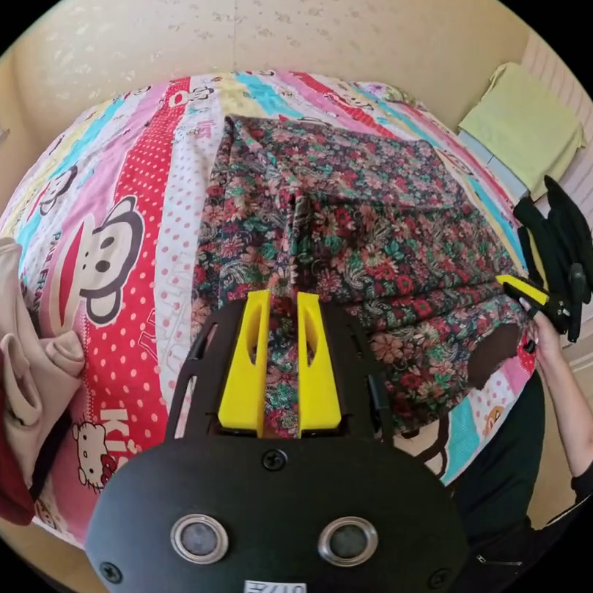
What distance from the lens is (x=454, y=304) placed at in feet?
0.704

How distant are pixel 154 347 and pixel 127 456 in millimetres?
116

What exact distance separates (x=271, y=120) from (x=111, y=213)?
1.108ft

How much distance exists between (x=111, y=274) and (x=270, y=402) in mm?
232

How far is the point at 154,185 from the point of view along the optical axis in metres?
0.242

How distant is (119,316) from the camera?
17.0 cm

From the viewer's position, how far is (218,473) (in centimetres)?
3.9

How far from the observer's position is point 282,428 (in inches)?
5.79

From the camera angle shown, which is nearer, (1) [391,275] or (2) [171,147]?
(1) [391,275]

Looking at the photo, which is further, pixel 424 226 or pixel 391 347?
pixel 424 226

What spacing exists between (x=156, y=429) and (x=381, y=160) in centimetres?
55.3

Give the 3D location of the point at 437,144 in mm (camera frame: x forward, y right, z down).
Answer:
(577, 564, -599)

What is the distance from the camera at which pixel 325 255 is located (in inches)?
7.86

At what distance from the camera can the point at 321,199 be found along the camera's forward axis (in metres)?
0.202

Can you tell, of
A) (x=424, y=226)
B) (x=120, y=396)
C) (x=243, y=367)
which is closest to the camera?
(x=243, y=367)

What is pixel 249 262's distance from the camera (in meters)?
0.198

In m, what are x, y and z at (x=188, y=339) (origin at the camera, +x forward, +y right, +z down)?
(0.172, -0.099, 0.039)

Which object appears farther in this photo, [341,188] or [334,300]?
[341,188]

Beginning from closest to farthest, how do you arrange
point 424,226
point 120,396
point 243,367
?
1. point 243,367
2. point 120,396
3. point 424,226

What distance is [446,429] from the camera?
0.551 feet

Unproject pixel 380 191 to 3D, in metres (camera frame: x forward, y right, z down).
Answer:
(0.309, 0.143, -0.175)

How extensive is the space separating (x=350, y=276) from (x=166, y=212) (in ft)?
0.790

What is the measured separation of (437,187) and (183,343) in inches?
21.13
